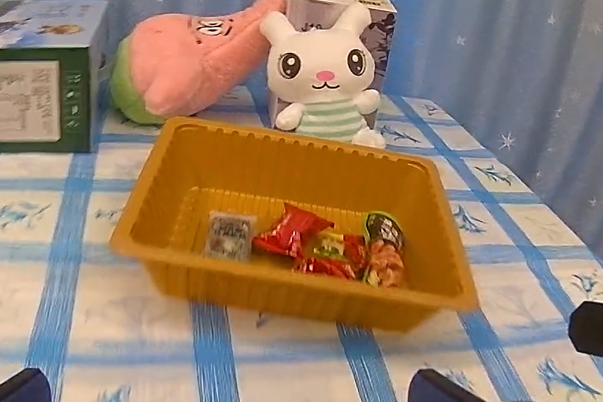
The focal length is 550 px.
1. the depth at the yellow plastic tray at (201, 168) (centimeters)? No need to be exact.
The yellow plastic tray at (201, 168) sits about 55 centimeters away.
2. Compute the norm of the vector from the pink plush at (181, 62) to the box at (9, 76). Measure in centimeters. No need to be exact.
About 20 centimeters.
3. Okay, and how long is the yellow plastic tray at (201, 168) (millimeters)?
About 274 millimeters.
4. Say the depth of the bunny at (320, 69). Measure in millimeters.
576 millimeters, roughly.
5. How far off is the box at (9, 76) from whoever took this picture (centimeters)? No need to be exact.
The box at (9, 76) sits about 54 centimeters away.
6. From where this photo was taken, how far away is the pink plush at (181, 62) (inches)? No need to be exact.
Around 24 inches.
